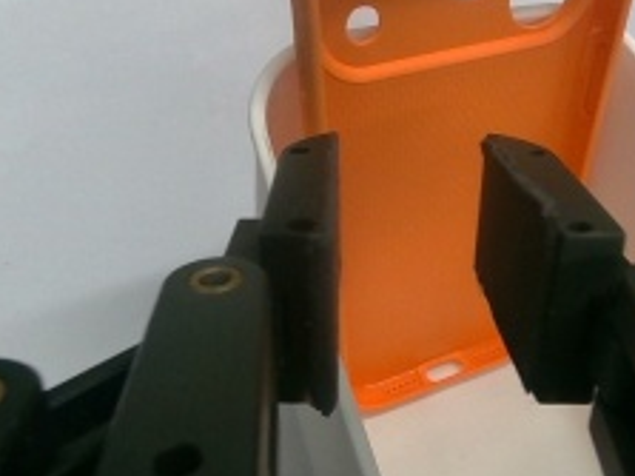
i need the depth for the spot at pixel (x=573, y=377)
A rough figure will do.
Roughly 88 millimetres.
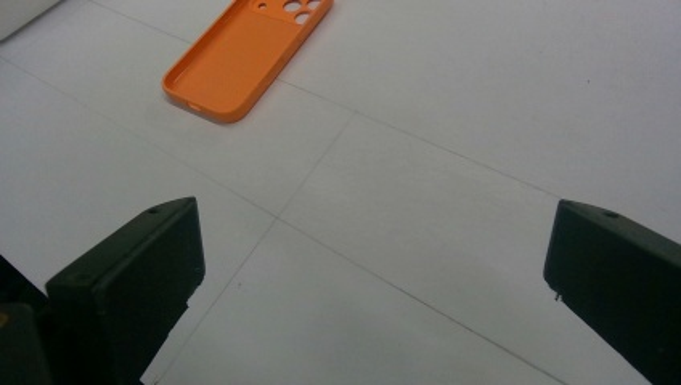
i need the depth for the spot at pixel (x=554, y=84)
A rough figure will do.
Roughly 236 millimetres.
